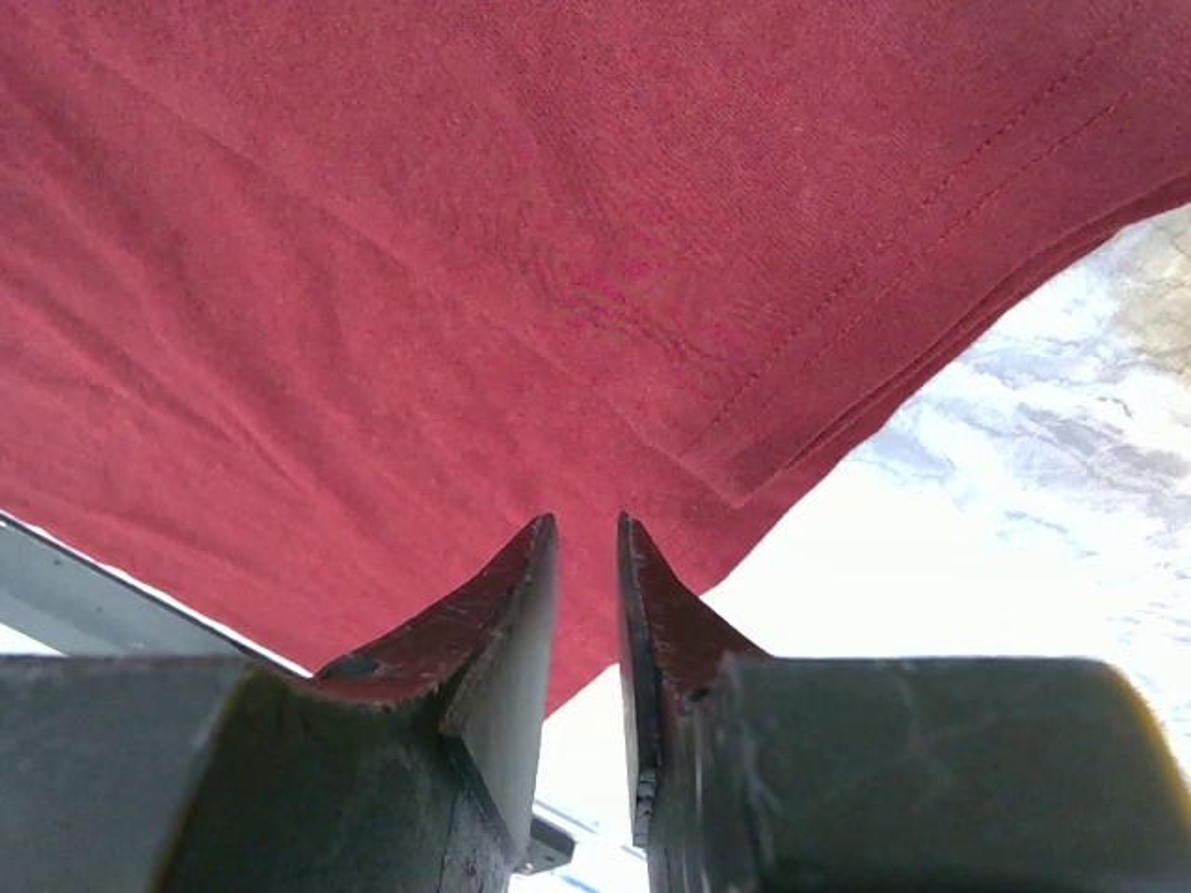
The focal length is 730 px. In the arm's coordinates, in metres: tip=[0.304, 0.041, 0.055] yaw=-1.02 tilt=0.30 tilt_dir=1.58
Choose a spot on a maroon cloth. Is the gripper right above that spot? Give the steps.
Maroon cloth: at (382, 279)
Spot straight below the gripper: (634, 407)
Gap right in the image ≈ -0.064 m
Gap up in the image ≈ 0.026 m
Image right, in the arm's axes = (cos(yaw), sin(yaw)) = (cos(-1.02), sin(-1.02)) = (0.523, -0.852)
Image up, in the arm's axes = (-sin(yaw), cos(yaw)) = (0.852, 0.523)
Move = gap right × image right + gap up × image up = -0.064 × (0.523, -0.852) + 0.026 × (0.852, 0.523) = (-0.011, 0.068) m
Target = tip + move = (0.304, 0.041) + (-0.011, 0.068) = (0.293, 0.109) m
Length of the move = √((-0.011)² + 0.068²) = 0.069 m
Lined up (within 0.02 m)? 0.069 ≥ 0.02, so no
